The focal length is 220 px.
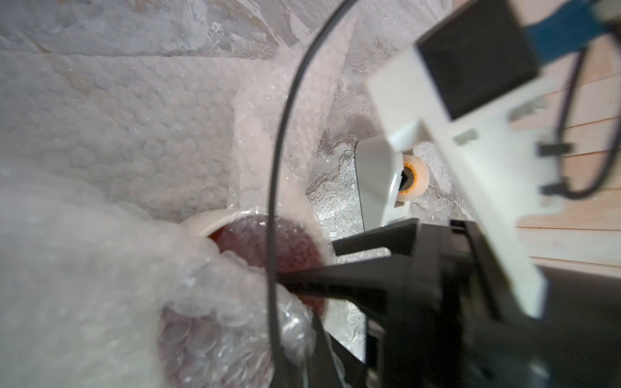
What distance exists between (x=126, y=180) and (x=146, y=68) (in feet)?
0.236

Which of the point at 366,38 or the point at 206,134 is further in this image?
the point at 366,38

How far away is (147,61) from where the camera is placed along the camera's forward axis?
0.477ft

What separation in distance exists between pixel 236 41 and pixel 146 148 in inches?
4.31

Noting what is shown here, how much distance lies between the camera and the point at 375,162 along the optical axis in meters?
0.234

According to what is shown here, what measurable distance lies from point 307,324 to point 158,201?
0.410 feet

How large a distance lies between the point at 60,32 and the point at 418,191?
0.292 metres

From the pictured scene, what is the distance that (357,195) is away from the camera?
0.258 meters

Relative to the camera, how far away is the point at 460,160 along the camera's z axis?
64 millimetres

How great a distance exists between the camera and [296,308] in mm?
95

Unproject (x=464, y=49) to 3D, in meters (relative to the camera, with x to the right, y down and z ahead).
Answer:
(0.046, -0.040, 0.063)

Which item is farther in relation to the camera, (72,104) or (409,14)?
(409,14)

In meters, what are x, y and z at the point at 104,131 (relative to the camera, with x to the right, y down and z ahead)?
(-0.122, -0.038, 0.132)

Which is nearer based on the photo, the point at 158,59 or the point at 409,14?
the point at 158,59

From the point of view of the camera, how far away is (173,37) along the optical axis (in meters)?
0.155

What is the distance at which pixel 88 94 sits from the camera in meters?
0.128

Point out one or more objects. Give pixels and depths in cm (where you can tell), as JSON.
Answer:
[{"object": "tape dispenser", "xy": [372, 181], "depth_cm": 23.9}, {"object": "mug", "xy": [255, 241]}]

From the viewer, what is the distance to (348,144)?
0.826 ft
